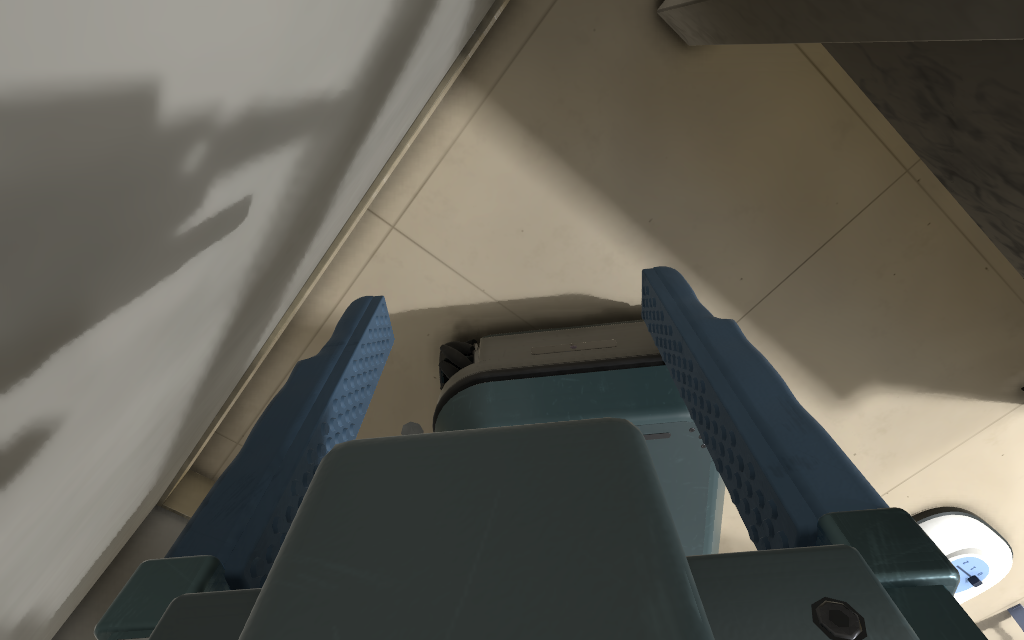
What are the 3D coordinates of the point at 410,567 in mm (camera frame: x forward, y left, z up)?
(37, 7, -18)

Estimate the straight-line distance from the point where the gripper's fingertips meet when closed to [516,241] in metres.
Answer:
0.743

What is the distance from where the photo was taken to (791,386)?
40.98 inches

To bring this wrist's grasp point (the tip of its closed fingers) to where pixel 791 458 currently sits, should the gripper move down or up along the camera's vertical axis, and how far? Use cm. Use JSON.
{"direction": "down", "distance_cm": 2.7}

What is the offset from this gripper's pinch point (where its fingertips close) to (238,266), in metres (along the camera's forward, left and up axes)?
(0.103, 0.143, 0.023)

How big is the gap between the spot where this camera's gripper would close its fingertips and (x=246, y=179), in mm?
107

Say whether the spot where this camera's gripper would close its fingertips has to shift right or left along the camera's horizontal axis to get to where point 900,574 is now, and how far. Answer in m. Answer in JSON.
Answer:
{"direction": "right", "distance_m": 0.047}

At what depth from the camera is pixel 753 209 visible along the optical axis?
87.6cm

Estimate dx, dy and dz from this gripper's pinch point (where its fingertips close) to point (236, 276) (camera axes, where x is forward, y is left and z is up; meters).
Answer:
(0.116, 0.150, 0.019)

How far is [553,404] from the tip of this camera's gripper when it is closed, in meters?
0.623

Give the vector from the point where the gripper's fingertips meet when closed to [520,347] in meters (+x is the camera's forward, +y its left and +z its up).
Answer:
(0.706, -0.013, -0.051)

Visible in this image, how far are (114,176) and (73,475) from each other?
0.205 metres

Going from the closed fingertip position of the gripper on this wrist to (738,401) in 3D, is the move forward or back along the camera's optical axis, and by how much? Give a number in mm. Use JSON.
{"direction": "back", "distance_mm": 68}

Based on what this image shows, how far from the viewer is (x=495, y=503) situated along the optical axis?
42 mm

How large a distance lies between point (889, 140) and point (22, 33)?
103.5 centimetres

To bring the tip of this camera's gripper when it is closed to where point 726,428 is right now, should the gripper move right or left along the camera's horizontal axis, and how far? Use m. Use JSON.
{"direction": "right", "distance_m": 0.040}

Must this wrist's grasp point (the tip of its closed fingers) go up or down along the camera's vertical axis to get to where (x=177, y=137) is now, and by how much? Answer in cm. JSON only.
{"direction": "up", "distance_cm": 3.6}

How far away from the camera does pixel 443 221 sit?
883 millimetres

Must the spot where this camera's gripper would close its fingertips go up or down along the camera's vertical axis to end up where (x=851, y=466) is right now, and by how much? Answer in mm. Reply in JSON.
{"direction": "down", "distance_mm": 28}

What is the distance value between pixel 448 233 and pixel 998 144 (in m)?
0.687
